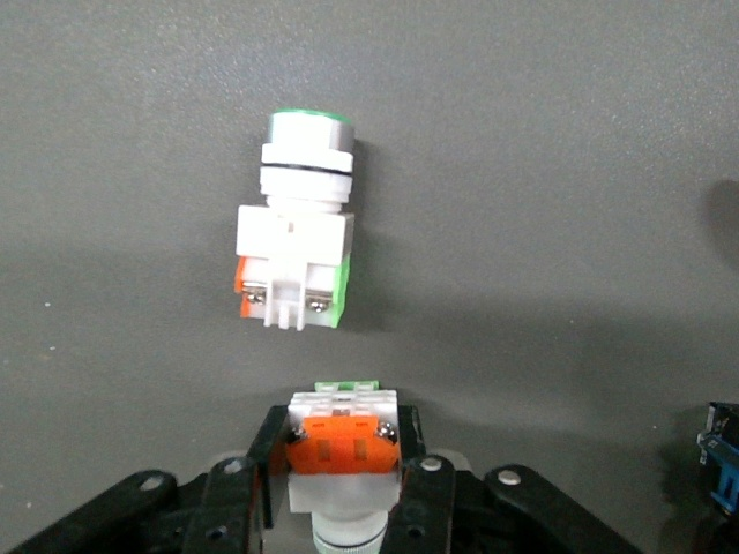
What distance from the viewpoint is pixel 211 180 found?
158mm

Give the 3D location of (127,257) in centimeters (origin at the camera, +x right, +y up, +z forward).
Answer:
(-9.0, 0.9, 16.4)

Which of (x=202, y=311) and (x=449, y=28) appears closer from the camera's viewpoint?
(x=449, y=28)

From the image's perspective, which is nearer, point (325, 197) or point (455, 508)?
point (455, 508)

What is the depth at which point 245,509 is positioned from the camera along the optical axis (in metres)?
0.10

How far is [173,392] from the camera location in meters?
0.17

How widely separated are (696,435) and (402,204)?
5.60 inches

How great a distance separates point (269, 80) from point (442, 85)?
0.06 m

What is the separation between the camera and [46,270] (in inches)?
6.52

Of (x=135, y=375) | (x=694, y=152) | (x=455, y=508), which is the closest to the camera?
(x=455, y=508)

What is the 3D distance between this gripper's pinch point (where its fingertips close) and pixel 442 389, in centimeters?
4.3

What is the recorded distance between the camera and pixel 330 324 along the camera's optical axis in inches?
5.26

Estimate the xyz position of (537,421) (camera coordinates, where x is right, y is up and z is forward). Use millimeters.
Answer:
(63, -53, 170)

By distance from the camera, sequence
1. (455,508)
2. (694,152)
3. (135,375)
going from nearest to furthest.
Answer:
(455,508) → (694,152) → (135,375)

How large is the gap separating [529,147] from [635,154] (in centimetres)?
3.6

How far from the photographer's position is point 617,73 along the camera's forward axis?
147 millimetres

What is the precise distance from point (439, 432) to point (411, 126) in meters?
0.11

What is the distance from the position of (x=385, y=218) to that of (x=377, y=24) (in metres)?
0.06

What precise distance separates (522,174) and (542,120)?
0.062 feet

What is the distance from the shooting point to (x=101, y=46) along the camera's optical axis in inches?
5.94

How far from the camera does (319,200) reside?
12.9cm

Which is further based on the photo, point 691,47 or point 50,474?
point 50,474

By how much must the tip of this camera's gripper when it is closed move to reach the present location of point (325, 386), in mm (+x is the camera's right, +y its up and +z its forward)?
(-8, 23, 3)

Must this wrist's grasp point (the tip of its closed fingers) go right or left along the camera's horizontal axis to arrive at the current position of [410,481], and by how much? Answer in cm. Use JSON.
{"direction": "right", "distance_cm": 2.0}

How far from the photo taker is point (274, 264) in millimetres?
126

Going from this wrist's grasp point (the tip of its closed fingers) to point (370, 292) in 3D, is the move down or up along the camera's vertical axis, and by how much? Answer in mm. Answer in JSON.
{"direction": "up", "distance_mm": 58}

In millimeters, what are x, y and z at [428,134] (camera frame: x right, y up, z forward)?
(19, 50, 153)
